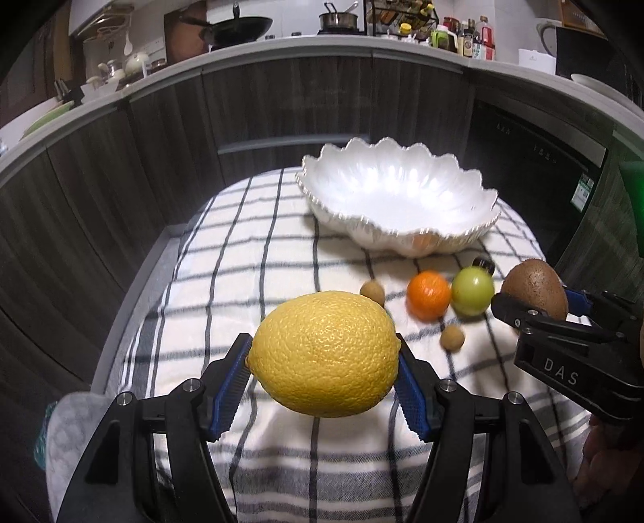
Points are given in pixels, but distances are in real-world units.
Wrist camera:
point (289,338) ↔ point (242,368) distance = 3 cm
lens-to-point (136,133) distance = 69 cm
direct distance point (136,133)–point (251,205) = 86 cm
lens-to-point (251,205) distance = 38 cm
depth at point (289,338) = 8 cm
depth reading for point (229,127) = 76 cm
front-most of point (395,239), point (242,368) = Point (242,368)
